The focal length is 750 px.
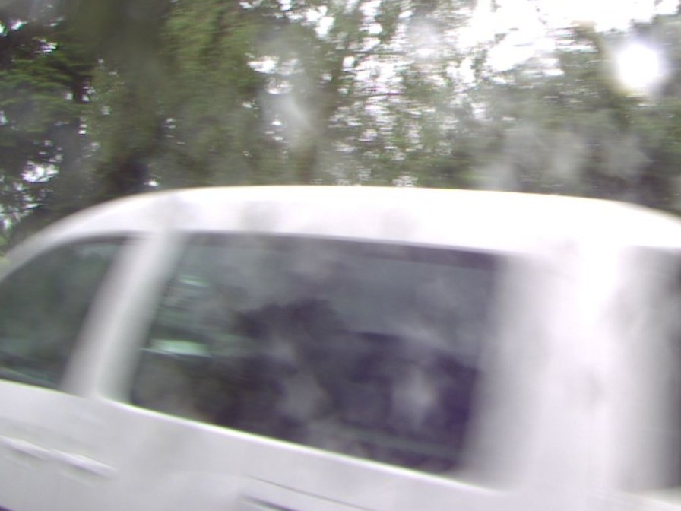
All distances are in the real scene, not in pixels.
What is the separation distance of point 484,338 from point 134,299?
1.24 metres

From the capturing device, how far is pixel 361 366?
82.9 inches

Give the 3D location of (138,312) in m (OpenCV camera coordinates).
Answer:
(-0.61, 0.18, 2.52)

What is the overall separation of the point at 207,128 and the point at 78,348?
27.9 ft

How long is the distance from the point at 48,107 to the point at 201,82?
127 inches

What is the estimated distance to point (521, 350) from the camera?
1.63m

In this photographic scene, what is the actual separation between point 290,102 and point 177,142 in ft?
8.43

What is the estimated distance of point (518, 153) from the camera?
218 inches

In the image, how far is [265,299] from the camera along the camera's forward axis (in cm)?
260

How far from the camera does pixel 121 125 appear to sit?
11181mm

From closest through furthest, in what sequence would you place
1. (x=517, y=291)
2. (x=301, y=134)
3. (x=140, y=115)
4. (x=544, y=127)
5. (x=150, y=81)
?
(x=517, y=291) < (x=544, y=127) < (x=301, y=134) < (x=140, y=115) < (x=150, y=81)

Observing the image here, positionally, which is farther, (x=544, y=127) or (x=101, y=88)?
(x=101, y=88)

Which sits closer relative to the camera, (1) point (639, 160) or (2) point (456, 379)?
(2) point (456, 379)

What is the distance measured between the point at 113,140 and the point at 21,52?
375cm

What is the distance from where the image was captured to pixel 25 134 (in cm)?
1318

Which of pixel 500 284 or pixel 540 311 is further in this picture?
pixel 500 284

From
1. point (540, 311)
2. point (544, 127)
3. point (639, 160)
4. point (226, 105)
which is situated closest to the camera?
point (540, 311)

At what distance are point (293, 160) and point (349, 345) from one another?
6.87 meters

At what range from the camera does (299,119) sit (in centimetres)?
912

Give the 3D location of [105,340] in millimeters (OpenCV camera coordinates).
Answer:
(-714, 260, 2527)

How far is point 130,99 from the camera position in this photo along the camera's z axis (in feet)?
42.6

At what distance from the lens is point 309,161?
8.16m

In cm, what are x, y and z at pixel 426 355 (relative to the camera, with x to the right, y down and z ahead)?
(24, 27, 208)
